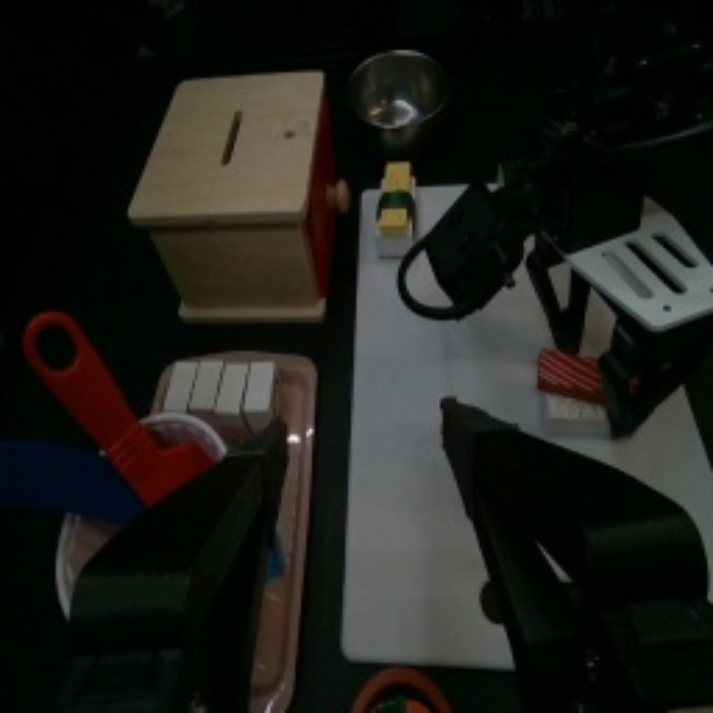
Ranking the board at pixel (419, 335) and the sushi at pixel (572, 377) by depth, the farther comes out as the board.
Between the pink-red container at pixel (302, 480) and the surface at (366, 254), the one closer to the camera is the pink-red container at pixel (302, 480).
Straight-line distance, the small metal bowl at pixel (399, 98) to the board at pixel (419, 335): 27 cm.
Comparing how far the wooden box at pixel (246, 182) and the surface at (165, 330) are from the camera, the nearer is the wooden box at pixel (246, 182).
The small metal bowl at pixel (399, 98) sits 53 cm from the camera.
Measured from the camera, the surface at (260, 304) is 40 cm away.
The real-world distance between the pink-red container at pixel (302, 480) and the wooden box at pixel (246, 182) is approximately 18 cm.
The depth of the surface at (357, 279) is 42 cm.
